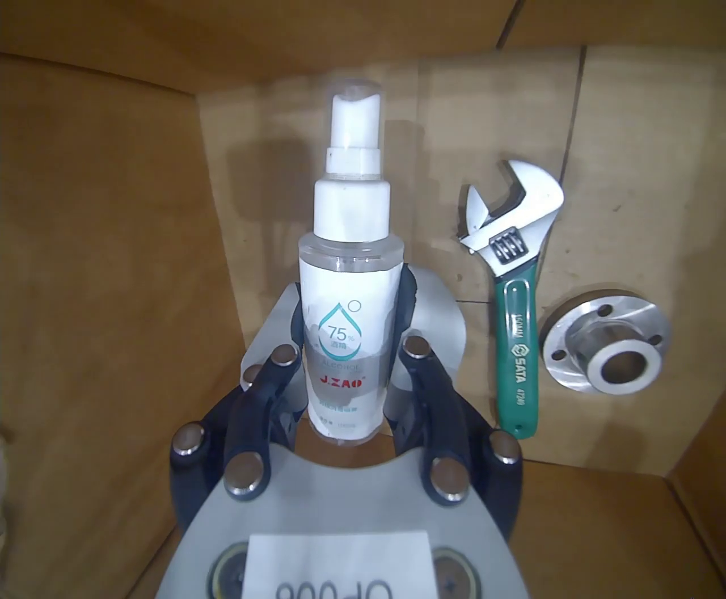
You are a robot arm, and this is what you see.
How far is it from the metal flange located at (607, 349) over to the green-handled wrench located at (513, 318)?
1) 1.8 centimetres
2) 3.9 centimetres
2)
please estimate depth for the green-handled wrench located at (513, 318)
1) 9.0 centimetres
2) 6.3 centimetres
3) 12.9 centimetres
3)
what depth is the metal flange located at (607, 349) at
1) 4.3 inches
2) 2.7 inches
1)
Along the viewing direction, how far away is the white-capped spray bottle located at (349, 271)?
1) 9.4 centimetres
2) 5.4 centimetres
1)
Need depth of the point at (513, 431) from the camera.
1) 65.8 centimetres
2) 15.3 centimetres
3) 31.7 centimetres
2)
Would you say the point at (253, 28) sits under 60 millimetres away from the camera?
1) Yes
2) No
2)
